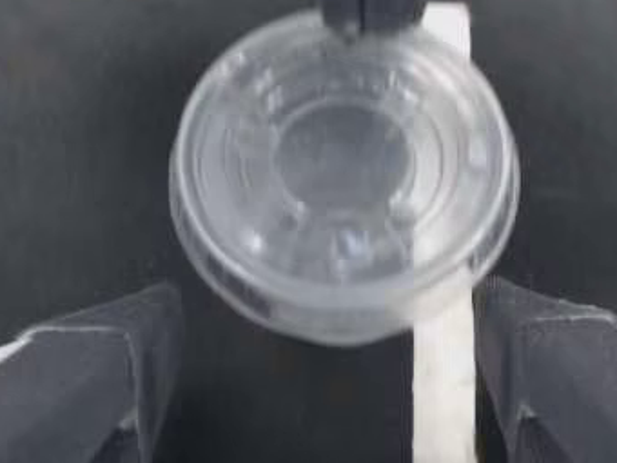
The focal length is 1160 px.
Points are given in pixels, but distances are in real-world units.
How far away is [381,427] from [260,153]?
0.045 meters

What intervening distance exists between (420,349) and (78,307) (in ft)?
0.171

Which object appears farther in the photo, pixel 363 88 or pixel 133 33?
pixel 133 33

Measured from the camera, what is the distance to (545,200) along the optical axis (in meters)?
0.182

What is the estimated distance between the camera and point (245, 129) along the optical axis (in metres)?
0.154

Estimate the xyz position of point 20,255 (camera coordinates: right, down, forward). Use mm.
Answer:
(-45, 4, 182)

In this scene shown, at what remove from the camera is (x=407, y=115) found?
155 mm

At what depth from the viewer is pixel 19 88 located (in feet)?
0.643

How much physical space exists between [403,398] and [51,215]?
0.063 meters

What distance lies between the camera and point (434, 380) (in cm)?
17.0

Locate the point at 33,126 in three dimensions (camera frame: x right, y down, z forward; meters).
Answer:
(-0.045, -0.017, 0.192)

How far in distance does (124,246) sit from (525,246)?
2.46 inches

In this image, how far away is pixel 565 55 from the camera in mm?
195

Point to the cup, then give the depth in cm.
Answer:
(343,178), 15.1 cm

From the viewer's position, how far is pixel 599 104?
19.0cm

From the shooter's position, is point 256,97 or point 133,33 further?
point 133,33

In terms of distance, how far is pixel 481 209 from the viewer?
0.483 ft
